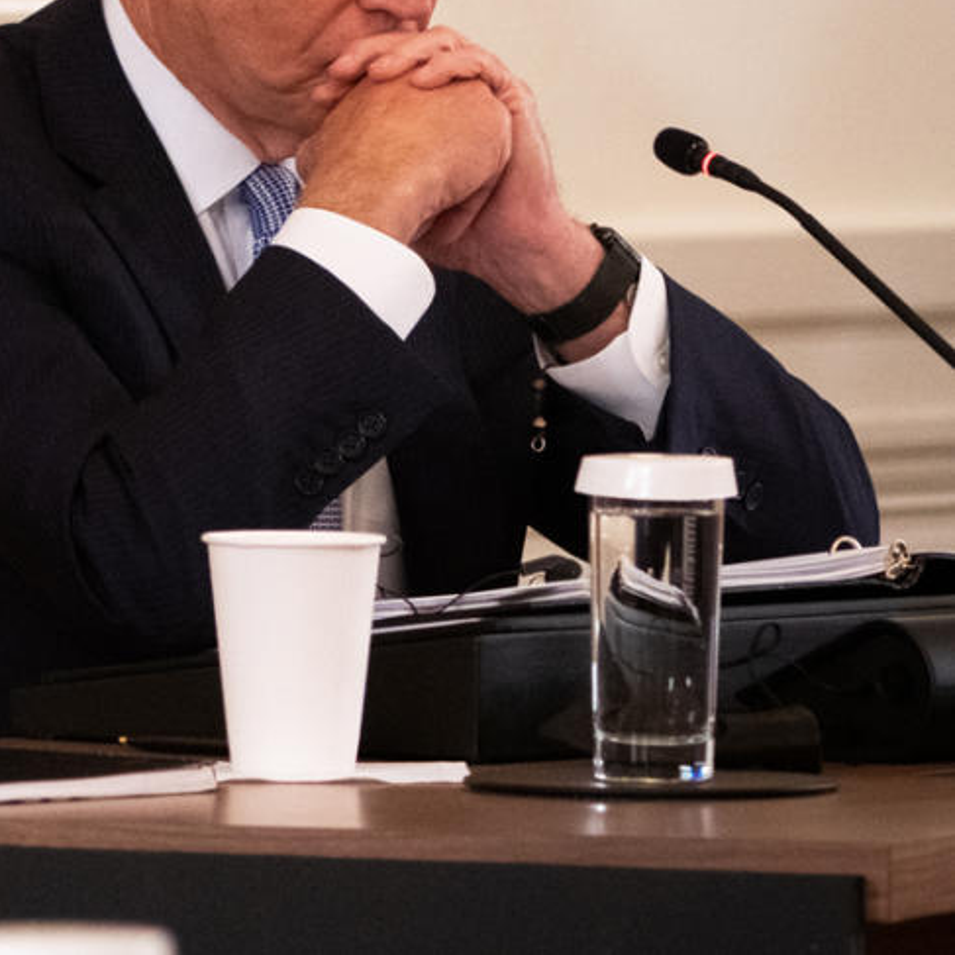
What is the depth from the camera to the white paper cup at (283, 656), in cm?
648.5
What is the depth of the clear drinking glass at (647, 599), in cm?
646.5
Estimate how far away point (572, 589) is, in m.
6.646
